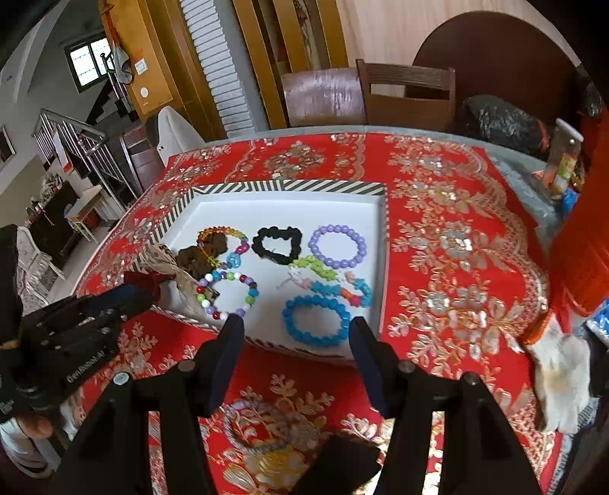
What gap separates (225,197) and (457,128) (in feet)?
2.76

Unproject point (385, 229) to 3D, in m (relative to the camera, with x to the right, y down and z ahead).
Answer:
(0.102, -0.034, 0.243)

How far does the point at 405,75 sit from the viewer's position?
0.58 meters

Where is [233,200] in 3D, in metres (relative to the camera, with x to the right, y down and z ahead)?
(-0.104, -0.103, 0.383)

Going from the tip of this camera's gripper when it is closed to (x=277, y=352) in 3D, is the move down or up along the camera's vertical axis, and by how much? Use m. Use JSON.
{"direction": "down", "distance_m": 0.050}

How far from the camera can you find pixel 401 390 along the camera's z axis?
0.07 metres

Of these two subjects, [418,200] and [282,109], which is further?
[282,109]

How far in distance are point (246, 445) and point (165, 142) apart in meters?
1.15

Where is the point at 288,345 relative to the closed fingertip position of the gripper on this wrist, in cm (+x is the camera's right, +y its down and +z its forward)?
(-0.6, 4.4, 8.1)

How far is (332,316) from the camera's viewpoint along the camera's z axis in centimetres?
22.0

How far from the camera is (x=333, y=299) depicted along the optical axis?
0.747ft

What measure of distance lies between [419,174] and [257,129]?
1021 millimetres

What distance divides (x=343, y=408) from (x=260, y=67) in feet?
3.92

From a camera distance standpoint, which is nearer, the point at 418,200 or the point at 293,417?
the point at 293,417

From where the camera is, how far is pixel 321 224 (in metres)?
0.30

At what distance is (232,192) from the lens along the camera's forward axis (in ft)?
1.21

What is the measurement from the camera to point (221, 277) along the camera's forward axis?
0.890 feet

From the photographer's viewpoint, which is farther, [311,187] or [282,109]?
[282,109]

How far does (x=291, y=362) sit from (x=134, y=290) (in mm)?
154

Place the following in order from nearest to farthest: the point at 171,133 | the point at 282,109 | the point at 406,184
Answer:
the point at 406,184, the point at 171,133, the point at 282,109

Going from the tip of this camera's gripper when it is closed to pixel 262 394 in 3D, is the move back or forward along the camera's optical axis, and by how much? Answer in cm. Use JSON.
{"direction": "forward", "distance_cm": 5.8}

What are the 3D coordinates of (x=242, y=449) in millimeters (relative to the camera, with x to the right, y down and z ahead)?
(-46, 168, 153)

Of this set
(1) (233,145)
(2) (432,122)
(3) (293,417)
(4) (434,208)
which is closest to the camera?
(3) (293,417)

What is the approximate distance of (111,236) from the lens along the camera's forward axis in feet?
1.46

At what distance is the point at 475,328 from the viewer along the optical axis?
175 millimetres

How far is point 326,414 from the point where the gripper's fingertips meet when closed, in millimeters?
104

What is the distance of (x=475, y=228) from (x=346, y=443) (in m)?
0.30
